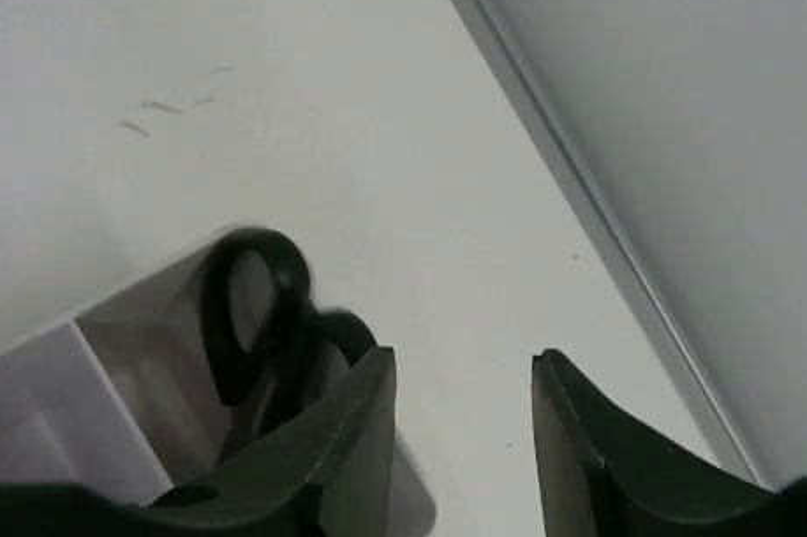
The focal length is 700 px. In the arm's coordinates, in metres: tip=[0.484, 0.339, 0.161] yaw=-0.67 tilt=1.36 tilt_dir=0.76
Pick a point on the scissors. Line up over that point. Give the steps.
Scissors: pixel (265, 379)
Where the gripper would land: (231, 479)
Offset right in the picture ≈ -0.024 m, after correcting for the viewing angle (in raw pixels, the point is right of the landing spot)
Offset up in the picture ≈ 0.009 m
Picture right, in the arm's axes = (cos(yaw), sin(yaw)) = (cos(-0.67), sin(-0.67)) = (0.784, -0.621)
Picture up, in the arm's axes = (-sin(yaw), cos(yaw)) = (0.621, 0.784)
Move = offset right × picture right + offset up × picture up = -0.024 × (0.784, -0.621) + 0.009 × (0.621, 0.784) = (-0.013, 0.022) m
Target = tip + move = (0.484, 0.339) + (-0.013, 0.022) = (0.471, 0.361) m
Distance to move = √((-0.013)² + 0.022²) = 0.026 m
Lined up to begin with (within 0.02 m)? 0.026 ≥ 0.02, so no
